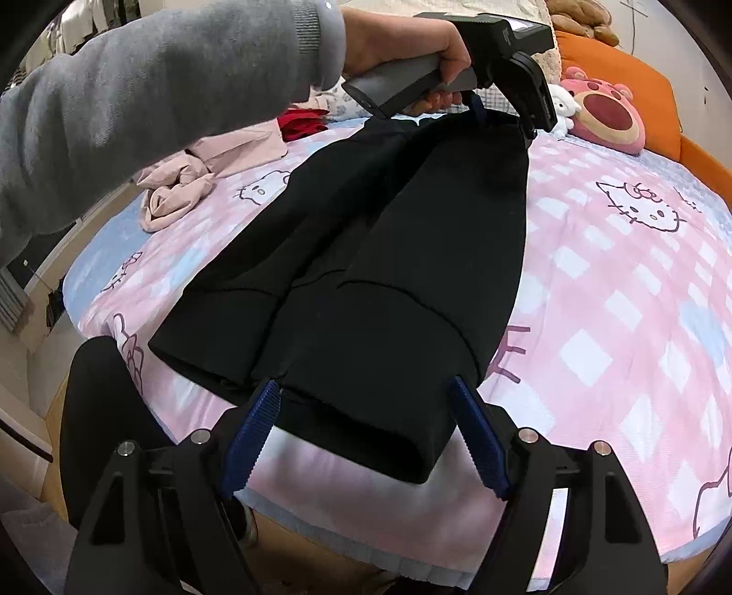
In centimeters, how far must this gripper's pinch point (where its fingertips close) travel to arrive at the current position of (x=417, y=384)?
2.6

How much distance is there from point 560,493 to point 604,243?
9.59 inches

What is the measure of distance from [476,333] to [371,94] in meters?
0.17

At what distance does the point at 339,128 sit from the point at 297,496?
862mm

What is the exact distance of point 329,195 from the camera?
25.7cm

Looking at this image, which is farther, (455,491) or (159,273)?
(159,273)

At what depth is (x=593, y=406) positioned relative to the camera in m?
0.12

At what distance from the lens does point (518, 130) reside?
21.9 centimetres

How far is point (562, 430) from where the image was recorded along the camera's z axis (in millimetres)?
119

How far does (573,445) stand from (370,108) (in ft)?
0.83

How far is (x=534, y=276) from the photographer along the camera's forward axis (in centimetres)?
19.7

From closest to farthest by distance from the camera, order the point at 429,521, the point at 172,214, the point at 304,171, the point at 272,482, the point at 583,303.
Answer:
the point at 429,521
the point at 272,482
the point at 583,303
the point at 304,171
the point at 172,214

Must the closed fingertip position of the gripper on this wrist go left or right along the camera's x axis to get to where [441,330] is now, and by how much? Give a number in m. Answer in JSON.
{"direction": "right", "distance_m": 0.033}

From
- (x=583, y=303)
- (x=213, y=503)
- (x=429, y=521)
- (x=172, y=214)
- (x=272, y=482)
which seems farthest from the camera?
(x=172, y=214)

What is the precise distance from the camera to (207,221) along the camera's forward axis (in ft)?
1.44

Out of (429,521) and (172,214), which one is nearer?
(429,521)

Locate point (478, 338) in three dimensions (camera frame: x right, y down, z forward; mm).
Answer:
(55, 16, 130)

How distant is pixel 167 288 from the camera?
1.020ft

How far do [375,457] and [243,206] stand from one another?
45.9 cm

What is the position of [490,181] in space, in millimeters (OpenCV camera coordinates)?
(100, -100, 195)

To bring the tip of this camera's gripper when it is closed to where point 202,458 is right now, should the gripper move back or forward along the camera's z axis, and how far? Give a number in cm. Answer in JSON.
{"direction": "back", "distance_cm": 6.9}

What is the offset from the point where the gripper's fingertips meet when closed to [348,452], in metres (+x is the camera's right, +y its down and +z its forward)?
(-0.011, 0.046, 0.012)

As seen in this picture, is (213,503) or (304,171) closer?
(213,503)

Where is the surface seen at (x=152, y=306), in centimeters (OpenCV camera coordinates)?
(-27.8, 0.2, 28.8)

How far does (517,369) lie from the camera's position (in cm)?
15.0

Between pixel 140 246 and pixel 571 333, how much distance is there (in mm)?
723

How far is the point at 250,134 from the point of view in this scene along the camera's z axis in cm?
58.5
